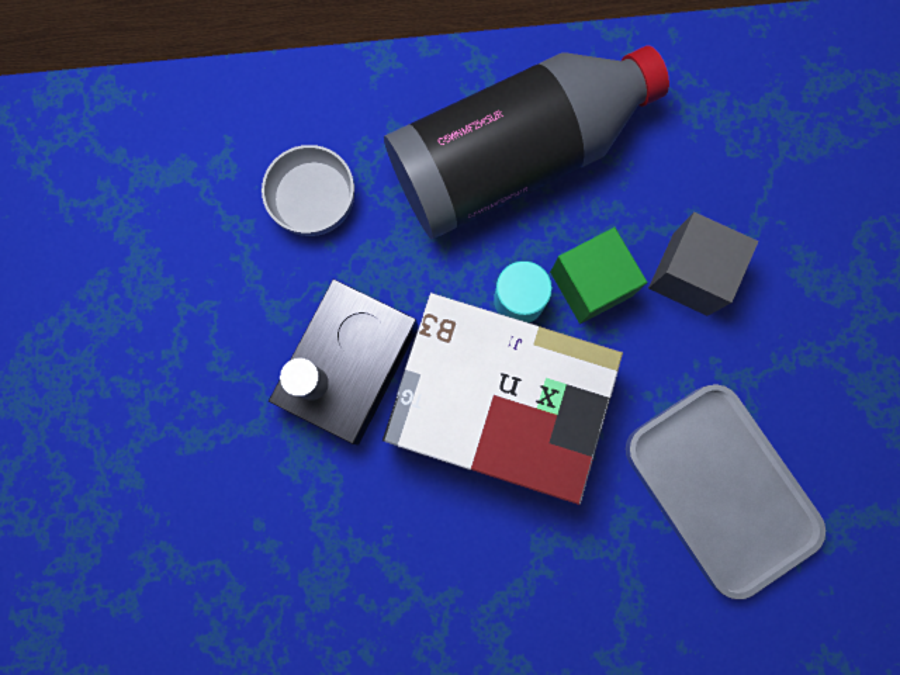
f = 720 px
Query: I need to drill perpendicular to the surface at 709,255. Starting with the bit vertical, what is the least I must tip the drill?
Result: 0 degrees
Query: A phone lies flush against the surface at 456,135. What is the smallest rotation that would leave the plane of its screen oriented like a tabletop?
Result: 6 degrees
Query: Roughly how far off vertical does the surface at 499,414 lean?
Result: 90 degrees
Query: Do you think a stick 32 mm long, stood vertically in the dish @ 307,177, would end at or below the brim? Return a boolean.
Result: false
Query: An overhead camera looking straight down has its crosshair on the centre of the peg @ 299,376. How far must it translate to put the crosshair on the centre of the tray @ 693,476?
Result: 232 mm
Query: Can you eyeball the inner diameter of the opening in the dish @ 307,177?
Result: 50 mm
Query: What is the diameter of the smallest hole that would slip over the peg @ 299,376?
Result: 18 mm
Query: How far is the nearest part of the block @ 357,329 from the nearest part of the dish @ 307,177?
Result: 31 mm
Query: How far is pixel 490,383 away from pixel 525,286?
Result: 59 mm
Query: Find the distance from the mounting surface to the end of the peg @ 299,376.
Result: 32 mm
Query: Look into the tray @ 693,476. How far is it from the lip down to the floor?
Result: 8 mm
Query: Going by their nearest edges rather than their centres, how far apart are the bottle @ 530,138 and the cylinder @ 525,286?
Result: 33 mm
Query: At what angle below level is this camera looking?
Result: 81 degrees
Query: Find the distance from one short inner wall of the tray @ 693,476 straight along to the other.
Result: 98 mm
